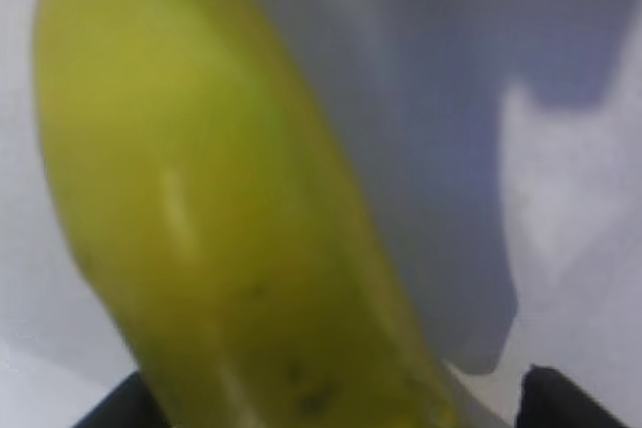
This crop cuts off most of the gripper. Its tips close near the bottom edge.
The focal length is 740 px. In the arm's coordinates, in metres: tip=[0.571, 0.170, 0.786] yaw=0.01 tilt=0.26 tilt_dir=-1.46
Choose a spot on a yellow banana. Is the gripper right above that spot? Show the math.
Yellow banana: pixel (217, 229)
Where the gripper would land: (345, 423)
Offset right in the image ≈ -0.014 m
Offset up in the image ≈ 0.053 m
Image right, in the arm's axes = (cos(yaw), sin(yaw)) = (cos(0.01), sin(0.01)) = (1.000, 0.010)
Image up, in the arm's axes = (-sin(yaw), cos(yaw)) = (-0.010, 1.000)
Move = offset right · image right + offset up · image up = -0.014 · (1.000, 0.010) + 0.053 · (-0.010, 1.000) = (-0.015, 0.053) m
Target = tip + move = (0.571, 0.170) + (-0.015, 0.053) = (0.556, 0.223) m
Length of the move = √((-0.015)² + 0.053²) = 0.055 m
Lined up (within 0.02 m)? 0.055 ≥ 0.02, so no
